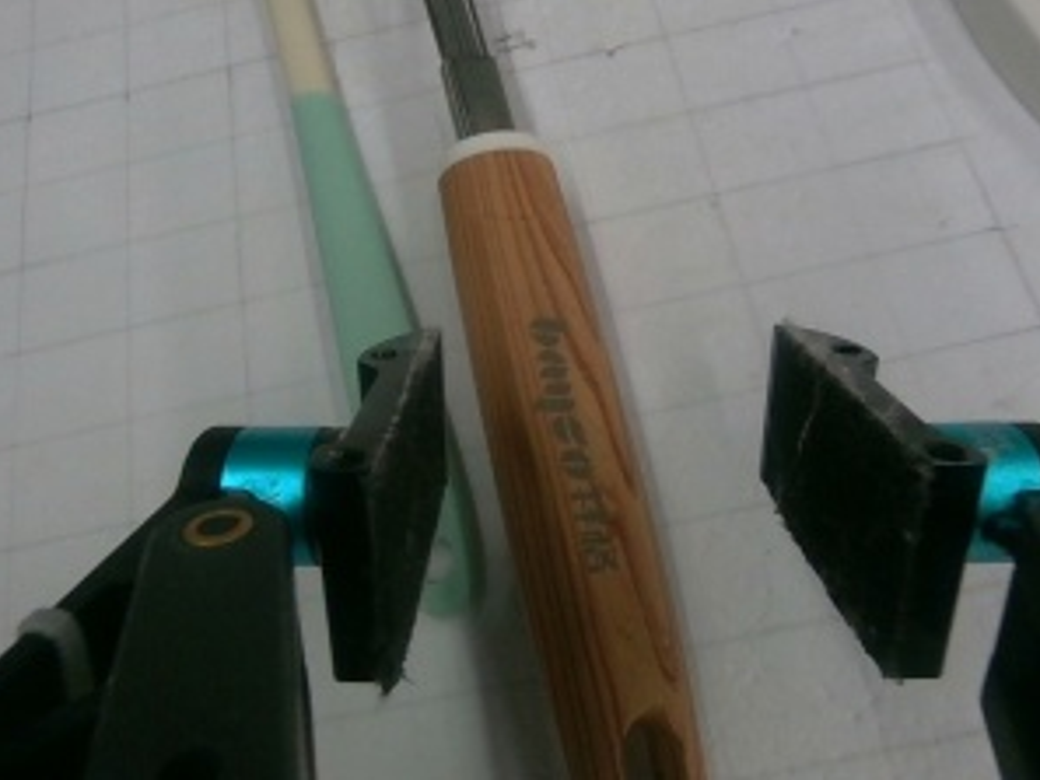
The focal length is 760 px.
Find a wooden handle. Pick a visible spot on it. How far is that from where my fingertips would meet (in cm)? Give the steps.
Where the fingertips would meet: pixel (589, 403), depth ≈ 11.2 cm
Wooden handle: pixel (576, 519), depth ≈ 11.1 cm
Forward = object depth − fingertip depth = 11.1 − 11.2 = -0.1 cm
Right of the fingertips ≈ -0.2 cm
Down from the fingertips ≈ 1.7 cm
Distance = √(forward² + right² + down²) = √((-0.1)² + (-0.2)² + 1.7²) = 1.7 cm
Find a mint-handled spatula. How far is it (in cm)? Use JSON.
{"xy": [372, 316], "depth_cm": 14.2}
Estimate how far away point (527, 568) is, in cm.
11.4
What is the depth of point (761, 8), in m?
0.159
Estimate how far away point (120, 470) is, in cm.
14.2
